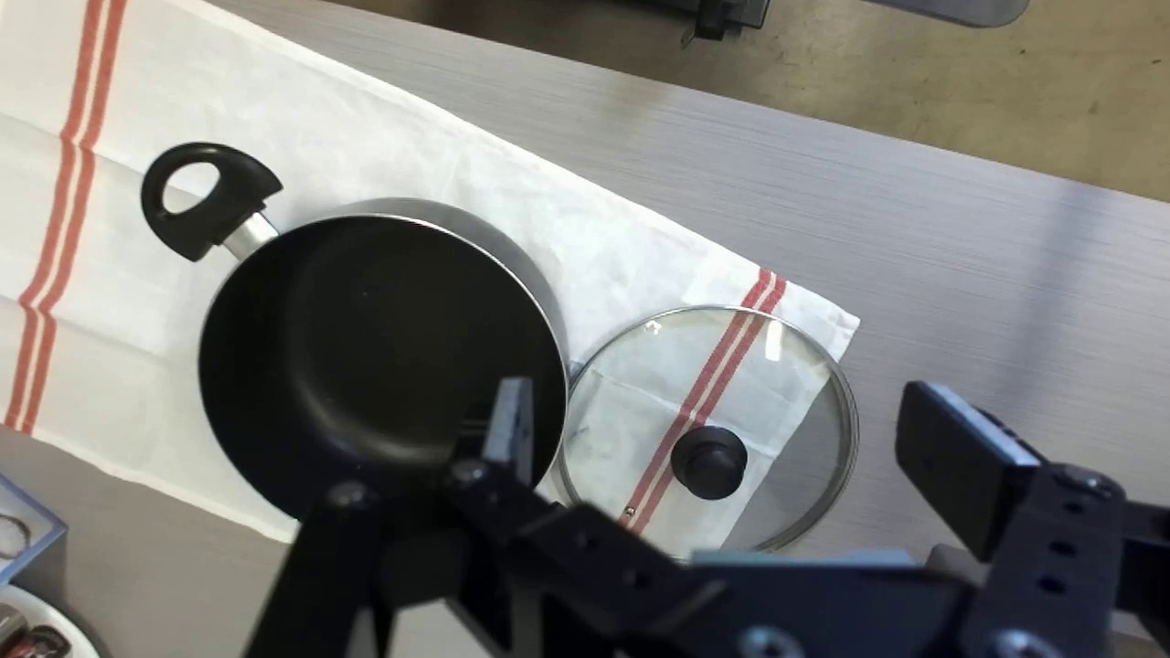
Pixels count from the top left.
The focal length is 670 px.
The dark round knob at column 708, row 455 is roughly 5.7 centimetres across.
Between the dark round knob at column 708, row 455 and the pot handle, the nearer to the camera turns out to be the pot handle.
